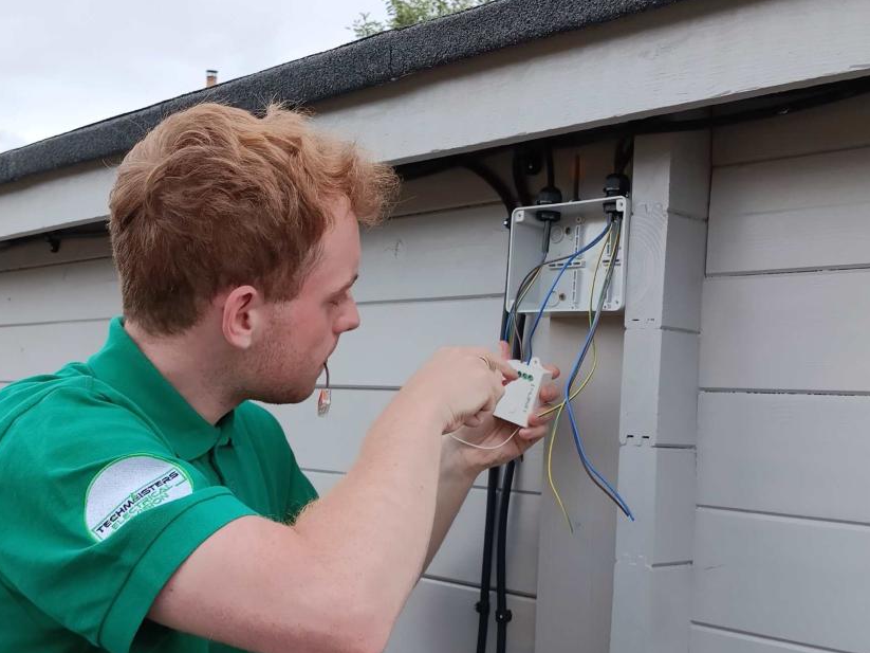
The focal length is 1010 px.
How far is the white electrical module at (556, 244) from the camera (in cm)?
168.6
